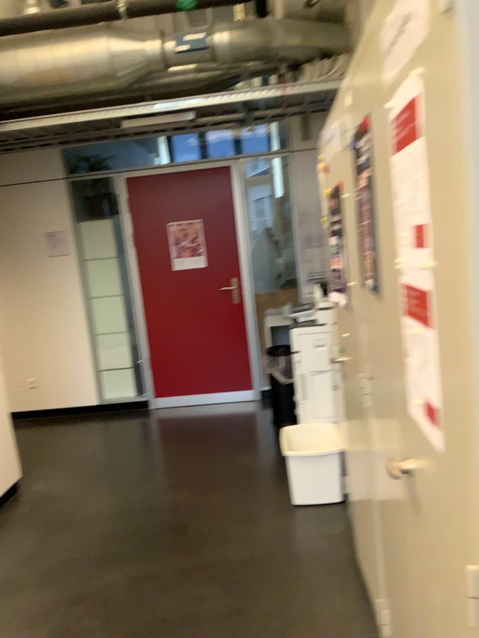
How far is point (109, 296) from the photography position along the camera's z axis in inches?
193

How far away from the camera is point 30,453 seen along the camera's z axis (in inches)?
157

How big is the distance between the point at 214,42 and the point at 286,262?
2.00 metres

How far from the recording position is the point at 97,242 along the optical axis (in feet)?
15.9

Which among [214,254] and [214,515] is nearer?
[214,515]

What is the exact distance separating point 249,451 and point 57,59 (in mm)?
2852

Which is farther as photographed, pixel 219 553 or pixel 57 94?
pixel 57 94

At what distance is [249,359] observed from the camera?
4.80m

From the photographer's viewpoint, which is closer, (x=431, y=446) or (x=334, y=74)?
(x=431, y=446)

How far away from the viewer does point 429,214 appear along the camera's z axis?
0.78 metres

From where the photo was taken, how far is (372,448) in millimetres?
1763

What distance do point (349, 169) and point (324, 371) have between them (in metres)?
1.70

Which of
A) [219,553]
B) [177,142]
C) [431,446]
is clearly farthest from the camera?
[177,142]

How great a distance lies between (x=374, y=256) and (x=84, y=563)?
2061mm

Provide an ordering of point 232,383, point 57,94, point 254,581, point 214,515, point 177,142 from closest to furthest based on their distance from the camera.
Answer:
point 254,581 < point 214,515 < point 57,94 < point 177,142 < point 232,383

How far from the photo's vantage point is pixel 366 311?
160 centimetres

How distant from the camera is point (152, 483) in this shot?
11.0 feet

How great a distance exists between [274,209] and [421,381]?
12.7 feet

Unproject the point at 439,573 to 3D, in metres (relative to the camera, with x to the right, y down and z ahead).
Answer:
(0.36, 0.47, 0.94)

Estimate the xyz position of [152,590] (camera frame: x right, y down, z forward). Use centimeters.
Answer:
(-37, 120, 227)

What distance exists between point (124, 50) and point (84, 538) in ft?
9.46

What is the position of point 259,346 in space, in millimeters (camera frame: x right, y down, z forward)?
(192, 314, 4805)

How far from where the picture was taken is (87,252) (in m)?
4.85
